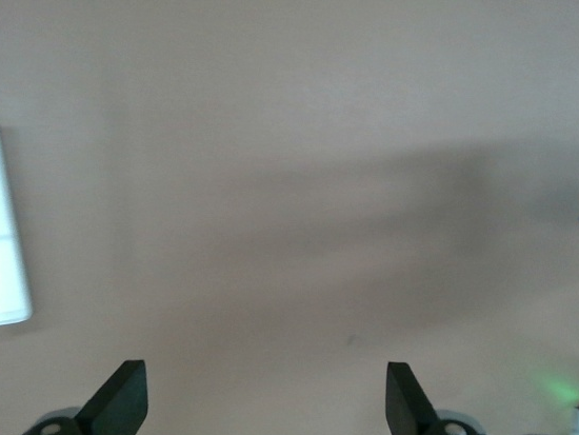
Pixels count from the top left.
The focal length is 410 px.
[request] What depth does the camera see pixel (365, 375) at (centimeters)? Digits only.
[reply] 69.4
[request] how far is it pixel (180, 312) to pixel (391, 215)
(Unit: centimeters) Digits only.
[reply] 35.9
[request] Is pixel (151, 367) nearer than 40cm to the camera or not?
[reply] no
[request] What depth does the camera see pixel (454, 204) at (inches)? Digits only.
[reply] 27.8
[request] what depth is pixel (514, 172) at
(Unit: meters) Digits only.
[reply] 0.742
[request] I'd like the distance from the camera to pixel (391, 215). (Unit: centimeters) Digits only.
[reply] 66.4
